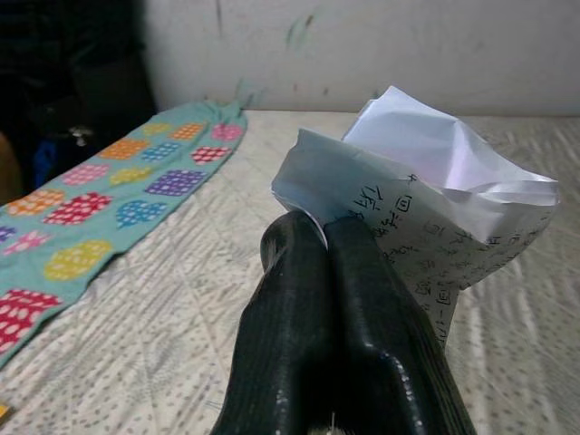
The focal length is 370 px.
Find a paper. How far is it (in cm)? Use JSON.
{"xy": [449, 210], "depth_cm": 9.6}
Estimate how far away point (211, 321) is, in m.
0.566
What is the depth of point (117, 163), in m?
1.076
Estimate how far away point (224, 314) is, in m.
0.575
